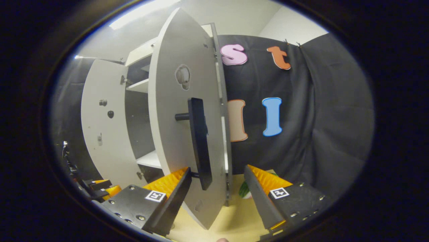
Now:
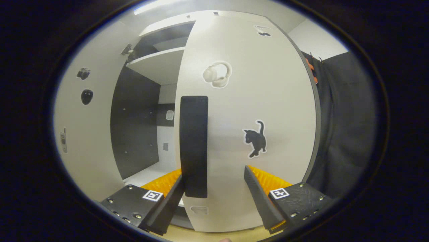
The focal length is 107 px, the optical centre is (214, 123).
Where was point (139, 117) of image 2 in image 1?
[142, 119]
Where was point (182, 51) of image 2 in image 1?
[154, 80]
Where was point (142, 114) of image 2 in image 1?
[143, 117]
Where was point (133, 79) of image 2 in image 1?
[133, 97]
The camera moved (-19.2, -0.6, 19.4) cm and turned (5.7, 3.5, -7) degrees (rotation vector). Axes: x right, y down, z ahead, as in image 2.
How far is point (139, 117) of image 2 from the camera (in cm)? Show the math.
In image 1: (142, 119)
Lens distortion: too large to triangulate
Depth by eye: about 33.7 cm
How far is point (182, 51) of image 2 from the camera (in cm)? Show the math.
In image 1: (154, 80)
Lens distortion: too large to triangulate
Depth by eye: about 21.2 cm
